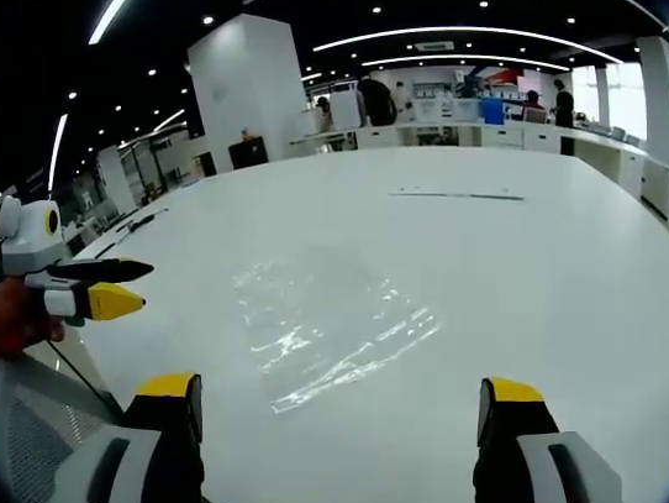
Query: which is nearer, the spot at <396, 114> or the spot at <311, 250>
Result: The spot at <311, 250>
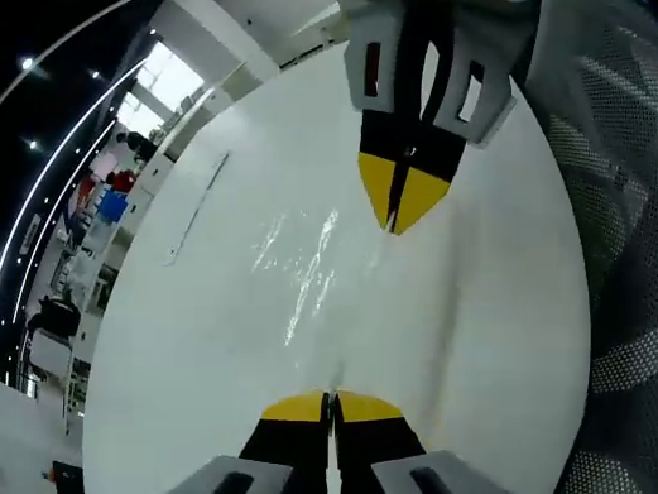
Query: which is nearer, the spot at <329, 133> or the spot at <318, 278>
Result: The spot at <318, 278>
